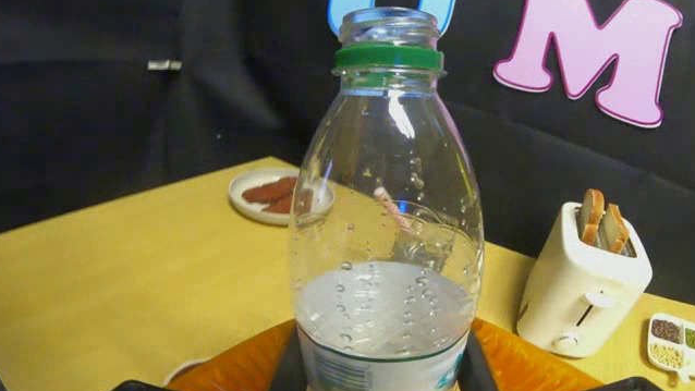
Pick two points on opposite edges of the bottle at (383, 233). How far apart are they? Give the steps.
Real size ≈ 5.5 cm
Edge pixels: (290, 233), (482, 233)
Size in the image = 482 - 290 = 192 px
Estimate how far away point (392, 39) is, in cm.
9.1
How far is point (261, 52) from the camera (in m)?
0.850
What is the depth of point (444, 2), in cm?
63.5
